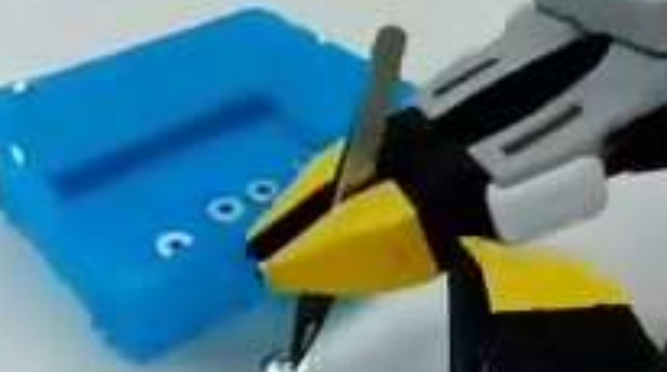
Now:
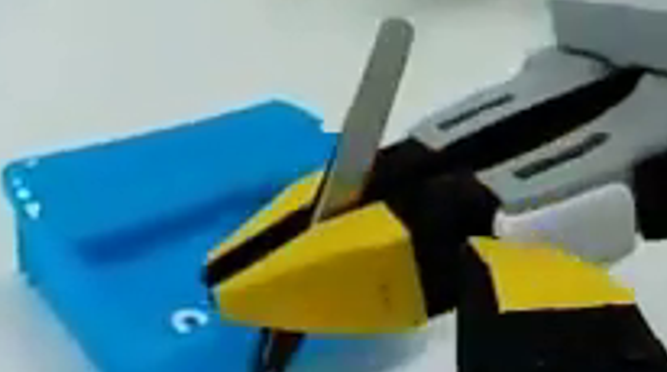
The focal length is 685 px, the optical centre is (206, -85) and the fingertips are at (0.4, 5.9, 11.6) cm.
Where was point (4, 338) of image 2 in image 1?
out of view
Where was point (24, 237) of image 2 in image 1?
[1, 177]
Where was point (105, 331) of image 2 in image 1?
[89, 266]
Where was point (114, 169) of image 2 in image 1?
[88, 93]
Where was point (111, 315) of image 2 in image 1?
[94, 248]
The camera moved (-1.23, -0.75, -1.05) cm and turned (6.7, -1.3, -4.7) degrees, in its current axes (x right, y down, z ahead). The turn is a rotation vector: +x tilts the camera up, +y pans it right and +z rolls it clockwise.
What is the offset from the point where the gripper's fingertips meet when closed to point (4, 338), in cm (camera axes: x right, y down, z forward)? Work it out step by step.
Match in image 1: out of view, so can't triangulate
Estimated depth: about 22.7 cm
Right of the camera: about -8.1 cm
Down from the camera: about 16.9 cm
Offset = (right, down, depth) - fingertips = (-8.1, 16.9, 22.7) - (0.4, 5.9, 11.6) = (-8.5, 11.0, 11.1) cm
Would the fingertips close on that exact spot? no
